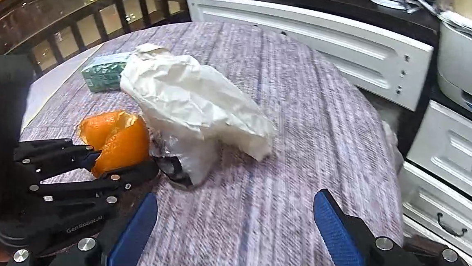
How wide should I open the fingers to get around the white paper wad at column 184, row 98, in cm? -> 5.0 centimetres
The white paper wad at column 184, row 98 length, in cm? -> 11.7 centimetres
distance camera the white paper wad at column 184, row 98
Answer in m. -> 0.162 metres
